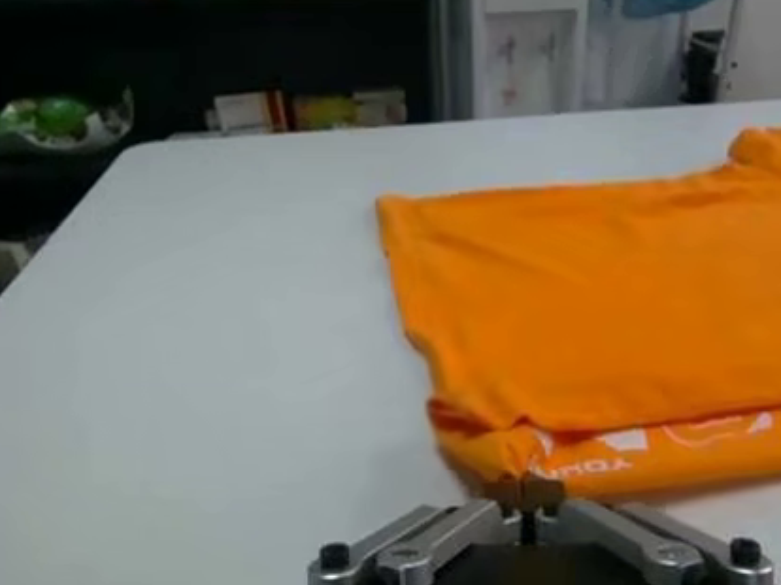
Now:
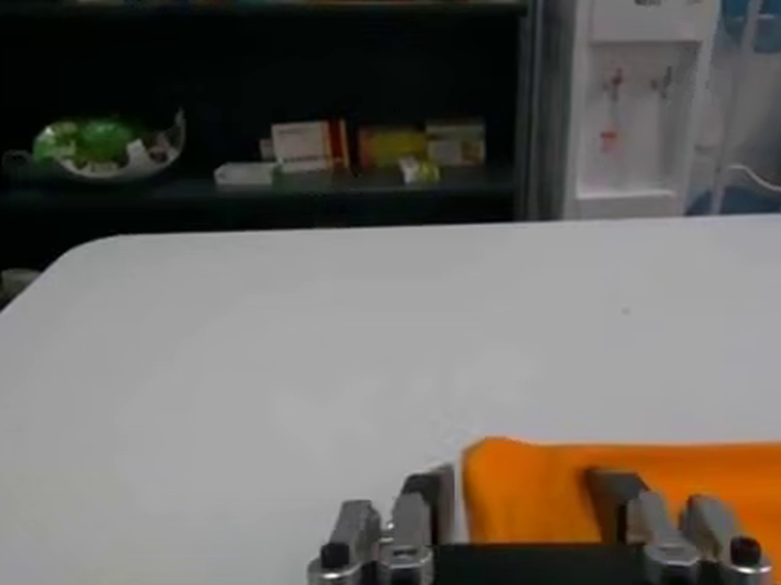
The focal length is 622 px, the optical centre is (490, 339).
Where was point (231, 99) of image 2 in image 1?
[173, 76]
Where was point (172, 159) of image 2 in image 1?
[125, 131]
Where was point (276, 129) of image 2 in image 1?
[219, 100]
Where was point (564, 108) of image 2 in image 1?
[469, 71]
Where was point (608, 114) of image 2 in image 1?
[506, 75]
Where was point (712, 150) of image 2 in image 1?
[599, 103]
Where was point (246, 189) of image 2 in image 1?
hidden
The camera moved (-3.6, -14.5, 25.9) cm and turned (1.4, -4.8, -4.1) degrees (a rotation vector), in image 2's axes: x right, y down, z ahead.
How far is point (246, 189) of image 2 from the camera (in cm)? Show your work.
Same point in image 1: hidden, so can't triangulate
Depth ≈ 147.4 cm
